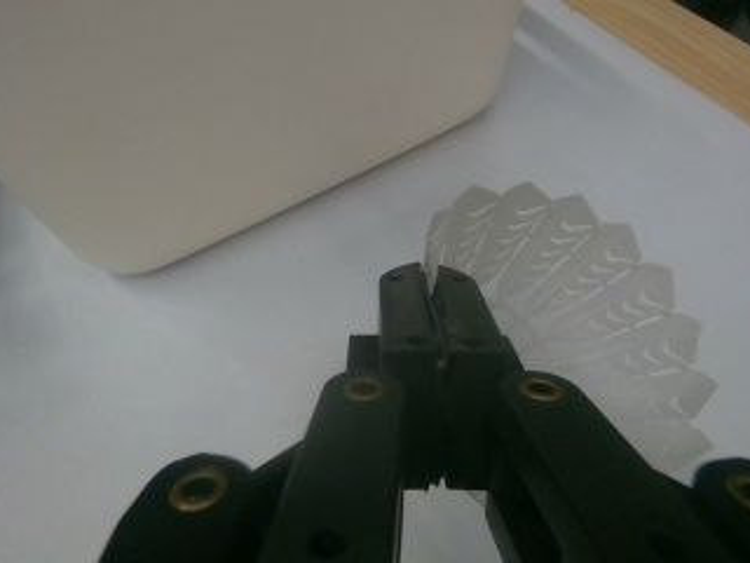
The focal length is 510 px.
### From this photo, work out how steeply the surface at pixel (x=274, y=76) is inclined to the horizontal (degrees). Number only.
87

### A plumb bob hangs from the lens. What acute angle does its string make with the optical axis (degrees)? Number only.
30

